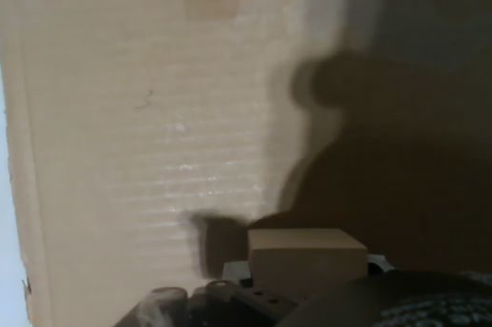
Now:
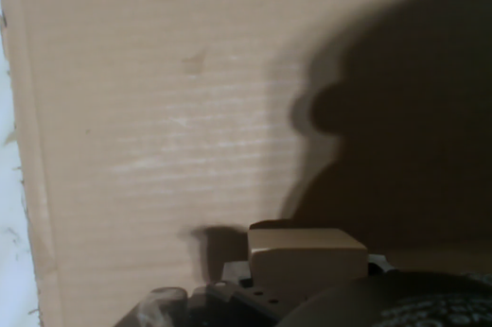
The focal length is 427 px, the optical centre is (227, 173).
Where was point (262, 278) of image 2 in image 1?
moved
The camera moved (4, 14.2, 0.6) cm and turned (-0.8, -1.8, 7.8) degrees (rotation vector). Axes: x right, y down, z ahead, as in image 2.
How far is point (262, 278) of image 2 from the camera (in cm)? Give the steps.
Match in image 1: it moved, so can't triangulate
Depth ≈ 16.0 cm
